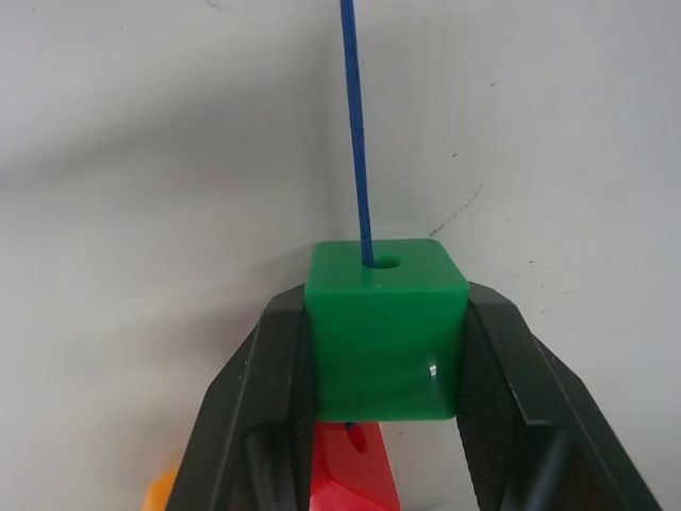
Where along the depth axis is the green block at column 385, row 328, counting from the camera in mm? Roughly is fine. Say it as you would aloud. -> seventy-seven millimetres
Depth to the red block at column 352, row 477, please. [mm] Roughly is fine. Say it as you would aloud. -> ninety-one millimetres
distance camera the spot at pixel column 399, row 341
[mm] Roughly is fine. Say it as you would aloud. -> seventy-eight millimetres
